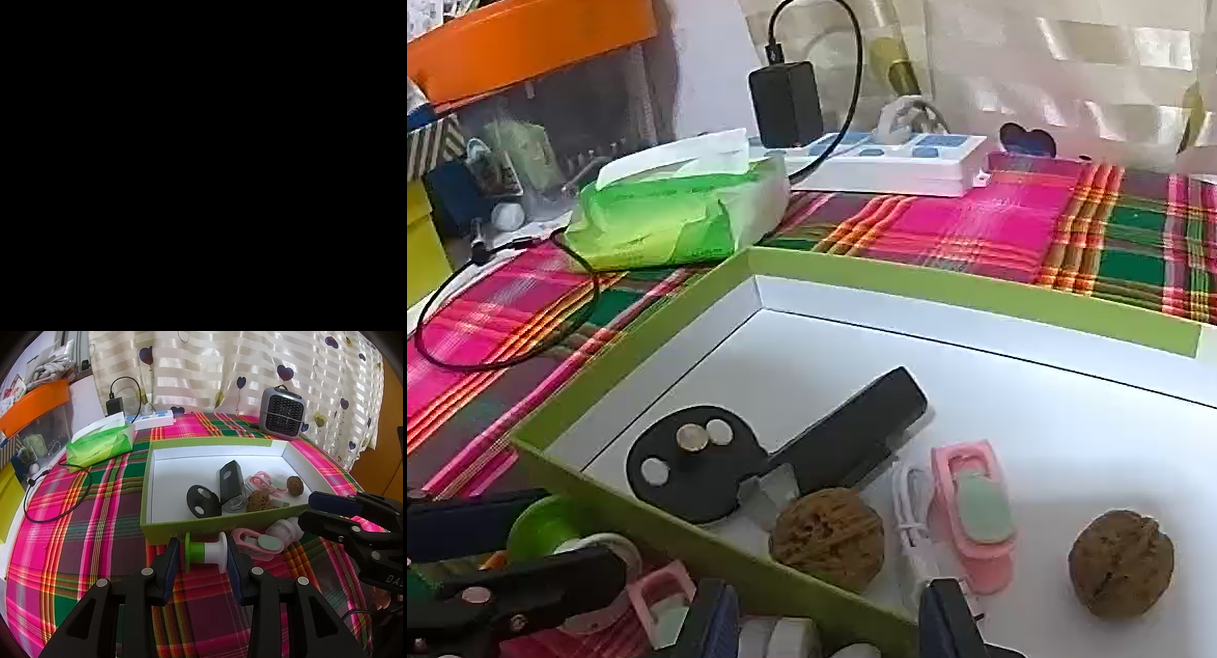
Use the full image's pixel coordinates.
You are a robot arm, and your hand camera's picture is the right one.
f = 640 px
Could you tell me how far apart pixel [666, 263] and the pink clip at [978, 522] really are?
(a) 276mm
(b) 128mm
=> a
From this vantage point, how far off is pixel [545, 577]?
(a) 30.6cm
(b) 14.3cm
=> b
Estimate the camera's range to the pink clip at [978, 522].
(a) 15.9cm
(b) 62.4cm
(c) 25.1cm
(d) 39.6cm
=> a
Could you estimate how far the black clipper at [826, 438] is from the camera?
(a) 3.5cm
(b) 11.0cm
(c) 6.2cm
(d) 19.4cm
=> d
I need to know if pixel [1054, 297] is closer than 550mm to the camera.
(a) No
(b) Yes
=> b
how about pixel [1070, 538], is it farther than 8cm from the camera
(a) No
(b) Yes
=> b
